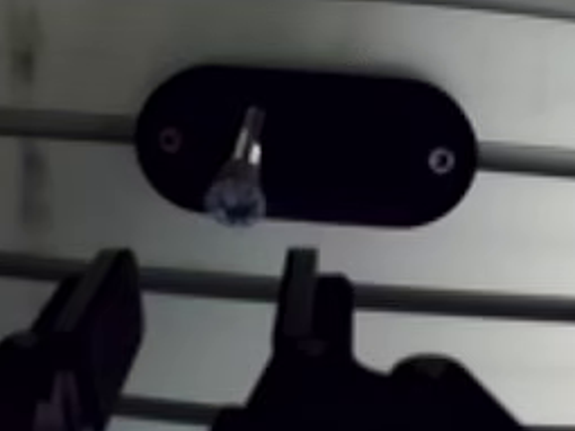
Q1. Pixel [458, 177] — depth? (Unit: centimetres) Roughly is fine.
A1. Around 26 cm.

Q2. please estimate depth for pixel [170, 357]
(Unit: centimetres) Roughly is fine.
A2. 29 cm from the camera.

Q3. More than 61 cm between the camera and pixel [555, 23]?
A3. No

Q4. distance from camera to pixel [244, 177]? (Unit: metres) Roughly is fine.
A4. Maybe 0.22 m.

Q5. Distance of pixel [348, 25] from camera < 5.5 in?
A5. No

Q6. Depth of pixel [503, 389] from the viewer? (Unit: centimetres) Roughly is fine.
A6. I'd say 29 cm.

